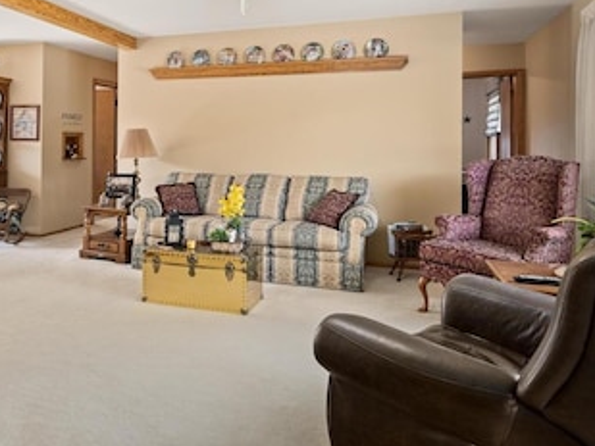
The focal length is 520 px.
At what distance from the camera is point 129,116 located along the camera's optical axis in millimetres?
5769

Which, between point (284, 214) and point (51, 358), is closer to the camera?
point (51, 358)

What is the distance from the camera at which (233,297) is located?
3.75 m

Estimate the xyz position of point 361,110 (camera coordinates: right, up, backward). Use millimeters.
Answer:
(592, 1145, -5214)

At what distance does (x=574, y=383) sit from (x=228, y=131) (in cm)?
462

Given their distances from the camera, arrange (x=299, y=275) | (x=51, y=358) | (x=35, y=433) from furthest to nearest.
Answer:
(x=299, y=275) → (x=51, y=358) → (x=35, y=433)

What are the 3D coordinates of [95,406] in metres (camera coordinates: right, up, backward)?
(-0.92, -0.81, -2.32)

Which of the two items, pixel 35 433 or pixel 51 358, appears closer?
pixel 35 433

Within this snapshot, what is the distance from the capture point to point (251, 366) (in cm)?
290

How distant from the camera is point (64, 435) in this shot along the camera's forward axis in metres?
2.09

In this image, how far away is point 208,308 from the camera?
3780mm

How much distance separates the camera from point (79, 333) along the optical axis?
3143 millimetres

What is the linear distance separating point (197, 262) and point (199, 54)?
2759mm

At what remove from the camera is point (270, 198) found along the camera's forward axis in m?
5.04

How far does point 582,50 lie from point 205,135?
11.4ft

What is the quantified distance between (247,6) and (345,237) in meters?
2.20

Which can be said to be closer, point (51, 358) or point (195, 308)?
point (51, 358)

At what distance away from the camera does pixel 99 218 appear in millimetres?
5302

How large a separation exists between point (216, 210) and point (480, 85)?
4.92 metres

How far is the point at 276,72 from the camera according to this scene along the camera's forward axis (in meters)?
5.31

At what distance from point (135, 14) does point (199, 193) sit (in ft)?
6.18

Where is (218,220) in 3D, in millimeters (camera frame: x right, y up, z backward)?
(-763, 41, -4759)

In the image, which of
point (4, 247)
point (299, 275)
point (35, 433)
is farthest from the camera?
point (4, 247)
